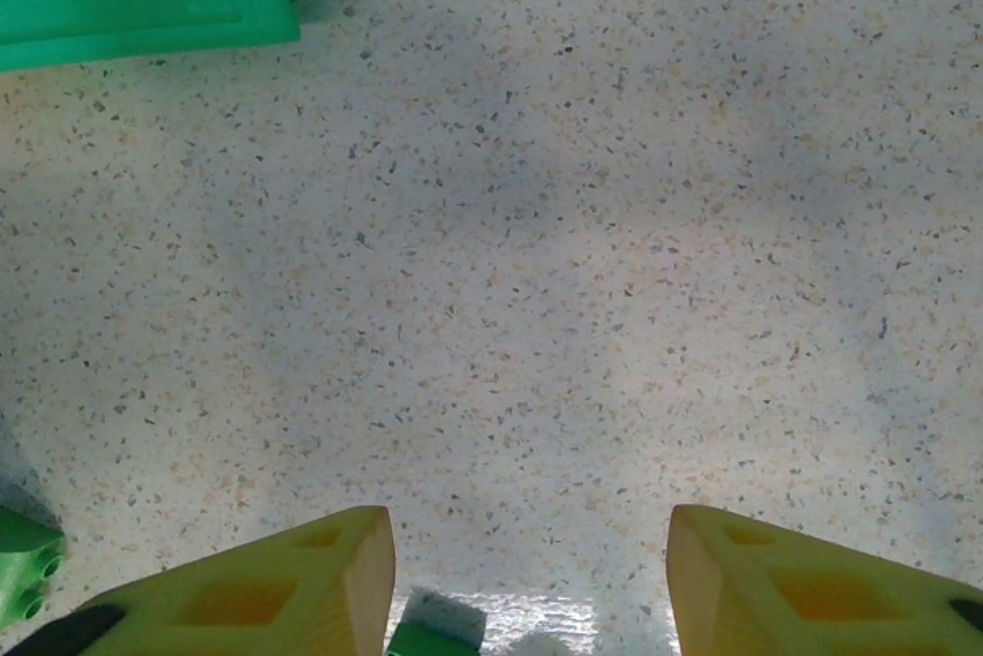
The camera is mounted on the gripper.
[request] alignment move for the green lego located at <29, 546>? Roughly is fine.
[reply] 174 mm to the left, then 102 mm down
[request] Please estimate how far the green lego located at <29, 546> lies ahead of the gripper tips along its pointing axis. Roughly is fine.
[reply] roughly 90 mm
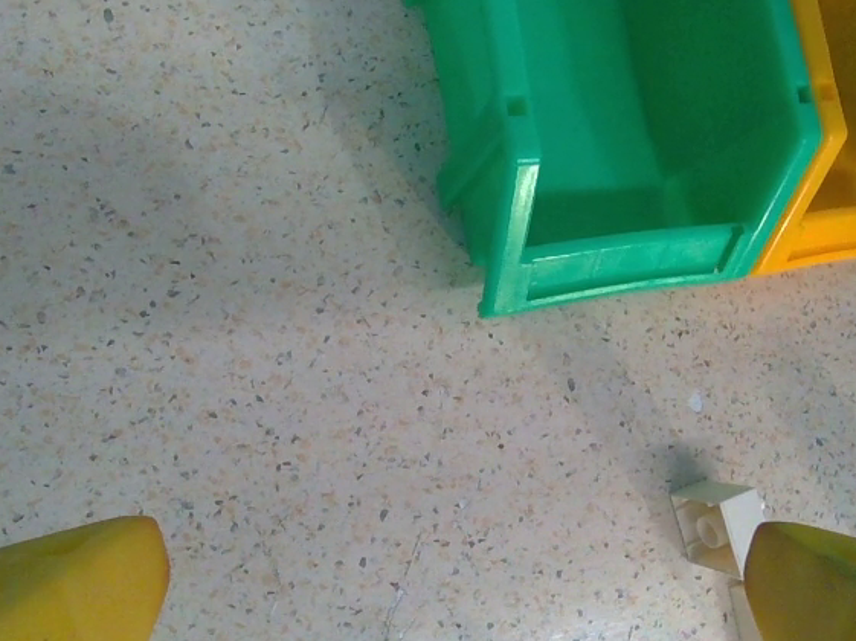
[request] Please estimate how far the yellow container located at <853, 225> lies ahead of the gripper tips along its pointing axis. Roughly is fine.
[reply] roughly 187 mm
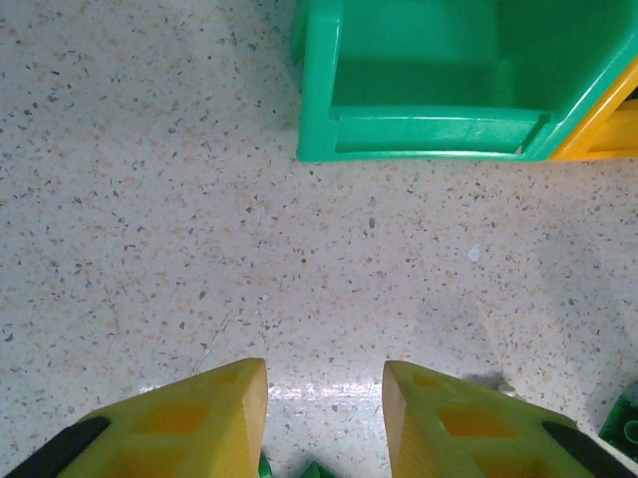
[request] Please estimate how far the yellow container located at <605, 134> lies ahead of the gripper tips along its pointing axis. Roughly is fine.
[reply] roughly 115 mm
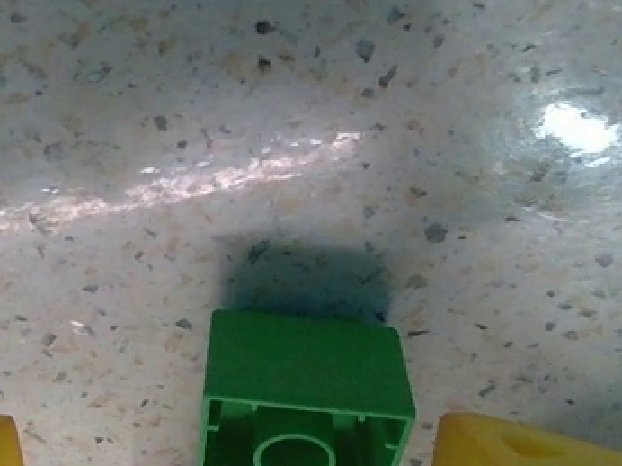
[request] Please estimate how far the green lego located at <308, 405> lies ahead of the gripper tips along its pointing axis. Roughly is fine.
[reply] roughly 10 mm
